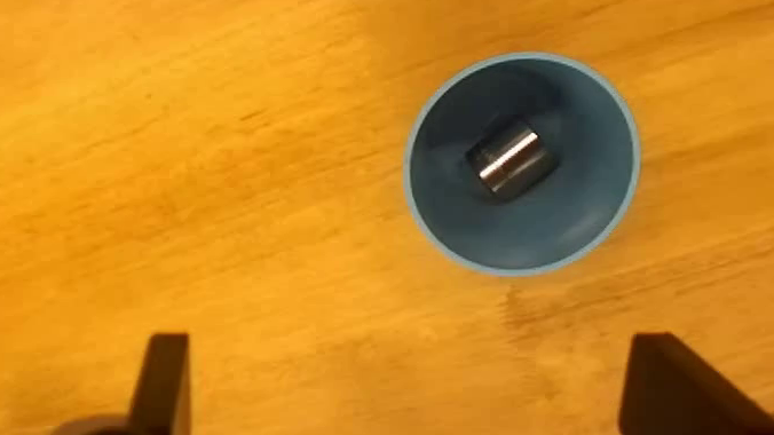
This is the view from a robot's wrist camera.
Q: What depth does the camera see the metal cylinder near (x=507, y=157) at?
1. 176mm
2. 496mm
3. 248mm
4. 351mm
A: 4.
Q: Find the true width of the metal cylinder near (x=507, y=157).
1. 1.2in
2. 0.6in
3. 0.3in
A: 1.
